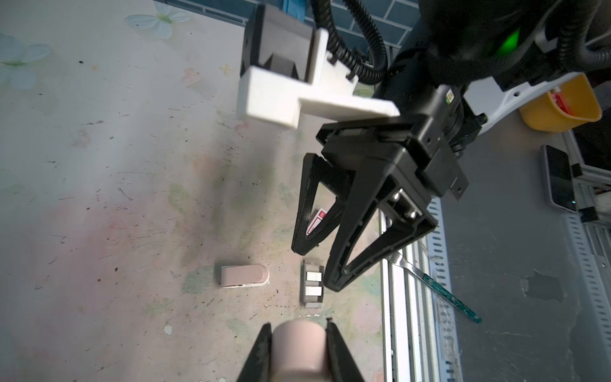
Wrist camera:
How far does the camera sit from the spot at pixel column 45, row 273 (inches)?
approx. 10.5 in
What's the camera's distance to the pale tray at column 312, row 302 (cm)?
approx. 30.9 cm
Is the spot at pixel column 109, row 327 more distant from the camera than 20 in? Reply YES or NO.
NO
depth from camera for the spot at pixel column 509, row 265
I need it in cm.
approx. 41.0 cm
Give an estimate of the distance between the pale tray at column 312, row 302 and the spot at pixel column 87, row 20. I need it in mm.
approx. 590 mm
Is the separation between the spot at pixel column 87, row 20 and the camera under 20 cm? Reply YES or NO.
NO
